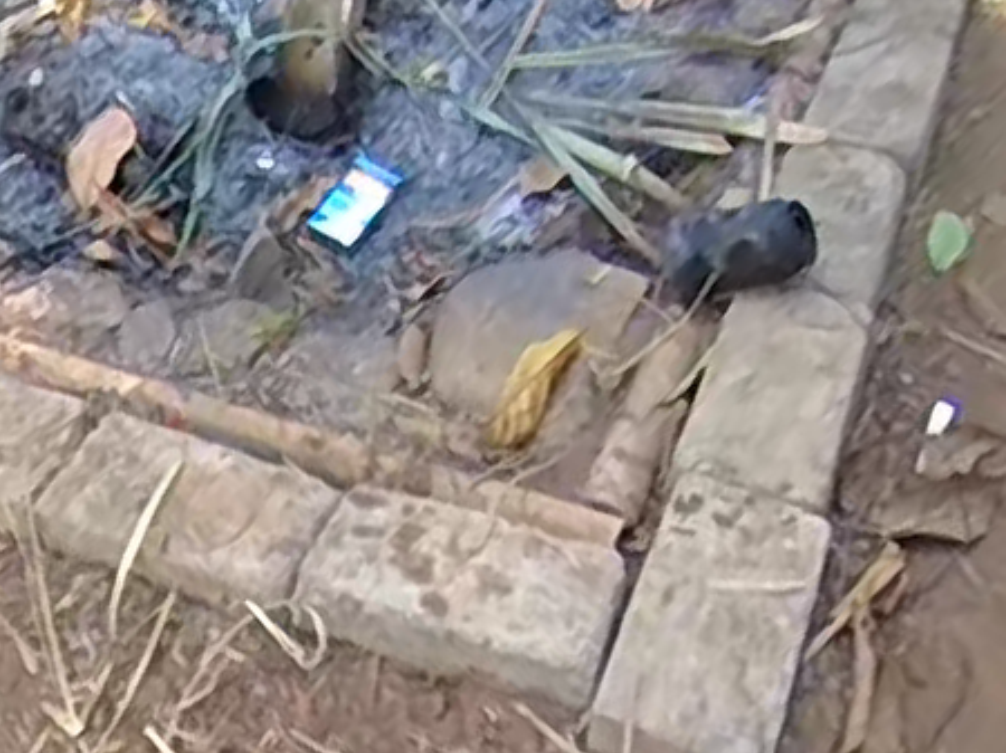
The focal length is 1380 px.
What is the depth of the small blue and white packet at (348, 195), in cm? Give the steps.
Edges: (382, 164), (326, 241)
Physical span ≈ 9.6 cm
Apparent span = √((382 - 326)² + (241 - 164)²) = 95 px
Distance = focal length · physical span / apparent span = 1380 · 9.6 / 95 = 139.5 cm
